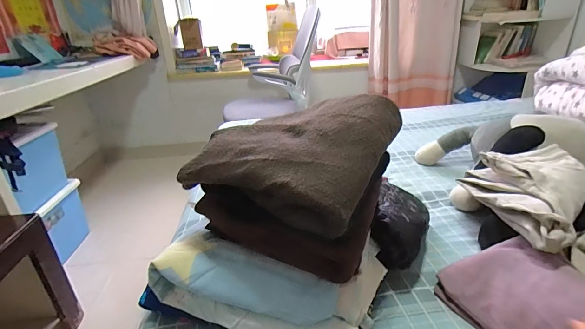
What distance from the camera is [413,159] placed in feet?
3.59

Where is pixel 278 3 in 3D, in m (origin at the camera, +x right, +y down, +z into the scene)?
(-0.105, -1.230, 2.468)

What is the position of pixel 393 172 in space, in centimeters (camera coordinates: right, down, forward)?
(32.0, 2.5, 102.0)

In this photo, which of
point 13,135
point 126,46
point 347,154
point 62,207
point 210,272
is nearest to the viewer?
point 347,154

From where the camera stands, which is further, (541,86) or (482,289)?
(541,86)

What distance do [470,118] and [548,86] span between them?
1.091ft

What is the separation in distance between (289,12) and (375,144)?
2.33m

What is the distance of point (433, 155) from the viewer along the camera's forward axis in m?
1.04

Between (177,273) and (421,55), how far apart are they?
215.2cm

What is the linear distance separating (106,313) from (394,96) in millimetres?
1960

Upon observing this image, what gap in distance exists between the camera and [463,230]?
759 millimetres

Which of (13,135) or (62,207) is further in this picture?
(62,207)

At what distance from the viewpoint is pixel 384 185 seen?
0.78 meters

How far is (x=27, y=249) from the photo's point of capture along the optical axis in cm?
91.2

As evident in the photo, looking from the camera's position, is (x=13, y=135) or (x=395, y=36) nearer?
(x=13, y=135)

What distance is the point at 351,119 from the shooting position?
48.4 centimetres

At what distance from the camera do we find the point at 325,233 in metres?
0.41

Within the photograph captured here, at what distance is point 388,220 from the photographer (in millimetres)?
624

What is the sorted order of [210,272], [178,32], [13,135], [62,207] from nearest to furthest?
[210,272] < [13,135] < [62,207] < [178,32]

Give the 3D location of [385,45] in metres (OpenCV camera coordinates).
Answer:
(0.588, -0.746, 2.021)

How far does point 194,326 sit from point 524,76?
218.8cm

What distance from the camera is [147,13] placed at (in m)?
1.93

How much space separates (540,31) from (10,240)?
107.62 inches
